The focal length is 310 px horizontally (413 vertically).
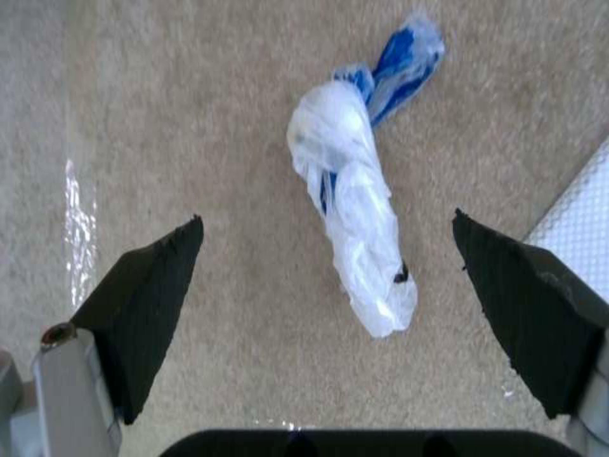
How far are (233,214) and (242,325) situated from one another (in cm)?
7.6

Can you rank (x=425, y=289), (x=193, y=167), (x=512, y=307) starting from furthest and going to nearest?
(x=193, y=167) → (x=425, y=289) → (x=512, y=307)

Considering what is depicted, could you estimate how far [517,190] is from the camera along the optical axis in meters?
0.23

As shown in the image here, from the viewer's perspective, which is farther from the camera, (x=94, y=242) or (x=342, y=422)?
(x=94, y=242)

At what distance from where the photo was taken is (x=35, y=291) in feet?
1.14

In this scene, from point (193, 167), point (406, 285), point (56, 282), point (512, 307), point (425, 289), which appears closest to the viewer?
point (512, 307)

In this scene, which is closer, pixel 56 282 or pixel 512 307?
pixel 512 307

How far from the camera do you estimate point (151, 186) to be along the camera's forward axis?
30.7 centimetres

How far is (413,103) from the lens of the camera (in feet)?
0.80

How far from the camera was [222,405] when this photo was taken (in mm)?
283

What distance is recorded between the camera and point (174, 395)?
29.6 centimetres

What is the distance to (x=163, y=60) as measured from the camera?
0.30 m

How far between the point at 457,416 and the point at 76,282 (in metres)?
0.38

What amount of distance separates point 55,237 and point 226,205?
0.694 ft

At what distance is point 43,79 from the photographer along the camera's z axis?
34.1 centimetres

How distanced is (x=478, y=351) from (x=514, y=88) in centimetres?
14.9

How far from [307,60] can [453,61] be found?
11.7 centimetres

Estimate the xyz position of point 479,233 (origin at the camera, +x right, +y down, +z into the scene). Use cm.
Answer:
(6.2, 0.1, 10.9)

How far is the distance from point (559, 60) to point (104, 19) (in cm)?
41.0

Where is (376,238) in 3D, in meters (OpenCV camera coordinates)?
(0.045, 0.004, 0.195)

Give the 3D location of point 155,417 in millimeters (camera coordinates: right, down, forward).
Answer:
(-147, 136, 301)

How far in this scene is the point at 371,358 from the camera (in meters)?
0.25

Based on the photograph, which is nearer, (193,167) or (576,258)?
(576,258)
